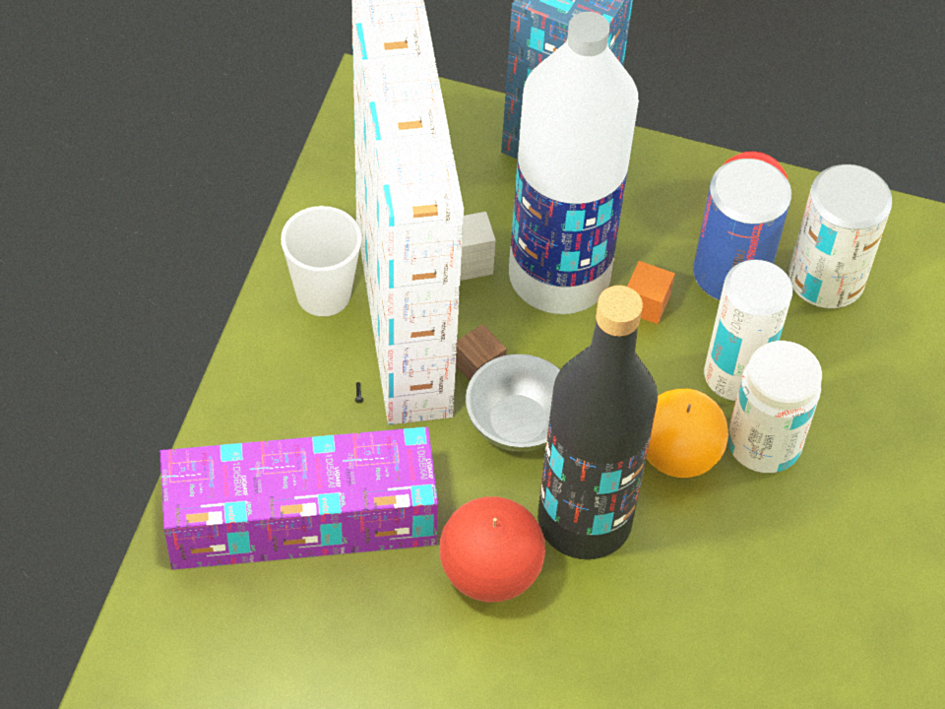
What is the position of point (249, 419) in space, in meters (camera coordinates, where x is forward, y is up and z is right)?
(1.716, -0.053, -0.182)

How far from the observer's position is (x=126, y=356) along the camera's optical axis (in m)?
2.783

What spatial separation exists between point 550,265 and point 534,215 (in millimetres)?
58

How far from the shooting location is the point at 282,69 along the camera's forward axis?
3.061 meters

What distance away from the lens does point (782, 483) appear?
5.582 feet

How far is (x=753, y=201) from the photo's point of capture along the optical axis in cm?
170.3

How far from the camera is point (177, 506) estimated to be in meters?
1.593

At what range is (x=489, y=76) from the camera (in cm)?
306.7

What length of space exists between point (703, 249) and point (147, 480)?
113.0cm

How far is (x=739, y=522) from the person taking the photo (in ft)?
5.513

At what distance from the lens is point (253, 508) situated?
5.230 ft

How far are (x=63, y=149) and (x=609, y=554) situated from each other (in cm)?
154.2

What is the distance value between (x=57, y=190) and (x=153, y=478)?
486 millimetres

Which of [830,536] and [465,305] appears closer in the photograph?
[830,536]

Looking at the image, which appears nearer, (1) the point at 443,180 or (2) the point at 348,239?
(1) the point at 443,180

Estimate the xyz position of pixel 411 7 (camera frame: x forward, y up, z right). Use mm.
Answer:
(1587, 261, -46)
